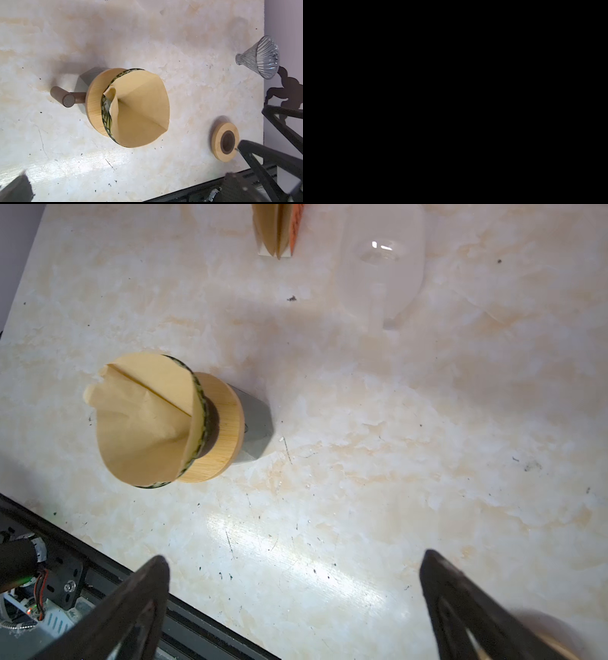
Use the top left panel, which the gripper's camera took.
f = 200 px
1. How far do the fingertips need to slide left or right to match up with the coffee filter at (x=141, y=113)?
2.6 centimeters to the right.
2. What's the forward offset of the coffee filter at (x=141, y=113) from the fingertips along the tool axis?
18.1 centimeters.
